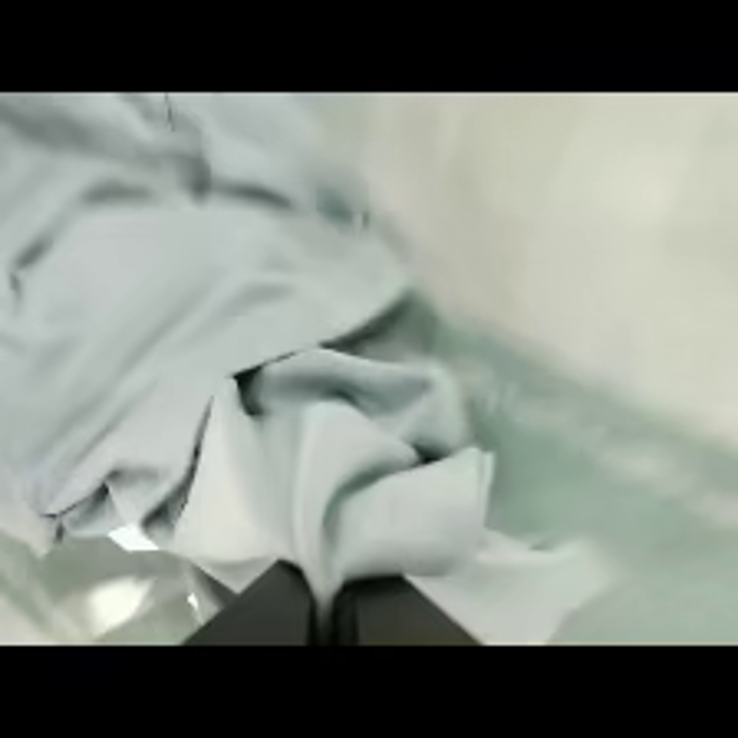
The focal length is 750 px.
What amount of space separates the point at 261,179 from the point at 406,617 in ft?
0.761

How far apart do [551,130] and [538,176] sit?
0.049ft

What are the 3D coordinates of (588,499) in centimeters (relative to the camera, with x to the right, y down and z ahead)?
(9.8, 3.2, 27.5)

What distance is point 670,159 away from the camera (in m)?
0.233

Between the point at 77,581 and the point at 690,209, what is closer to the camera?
the point at 690,209

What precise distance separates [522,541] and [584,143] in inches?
5.68

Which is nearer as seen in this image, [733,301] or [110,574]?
[733,301]

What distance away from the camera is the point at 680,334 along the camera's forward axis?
241 mm

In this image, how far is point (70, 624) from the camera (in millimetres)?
378

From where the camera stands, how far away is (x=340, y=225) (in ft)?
1.031

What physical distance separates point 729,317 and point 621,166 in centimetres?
5.8

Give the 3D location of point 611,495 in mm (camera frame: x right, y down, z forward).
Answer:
(104, 31, 270)

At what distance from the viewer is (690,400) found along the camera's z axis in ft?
0.800

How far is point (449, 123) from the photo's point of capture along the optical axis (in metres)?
0.278

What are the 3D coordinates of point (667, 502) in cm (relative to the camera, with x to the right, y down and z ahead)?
(11.9, 3.2, 26.0)

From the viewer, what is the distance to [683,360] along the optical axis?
9.54 inches

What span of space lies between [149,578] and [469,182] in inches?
8.89

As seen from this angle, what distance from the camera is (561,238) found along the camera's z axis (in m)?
0.258

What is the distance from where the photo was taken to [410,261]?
30.1 centimetres

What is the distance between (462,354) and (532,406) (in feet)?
0.110
